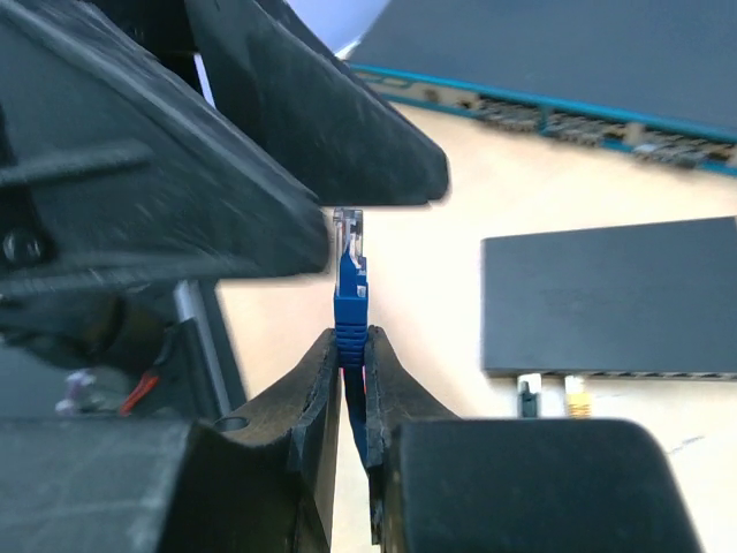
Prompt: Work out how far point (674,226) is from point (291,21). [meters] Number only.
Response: 0.276

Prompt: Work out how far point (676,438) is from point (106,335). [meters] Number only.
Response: 0.399

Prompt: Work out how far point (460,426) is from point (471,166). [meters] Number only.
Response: 0.385

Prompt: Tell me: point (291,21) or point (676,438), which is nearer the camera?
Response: point (291,21)

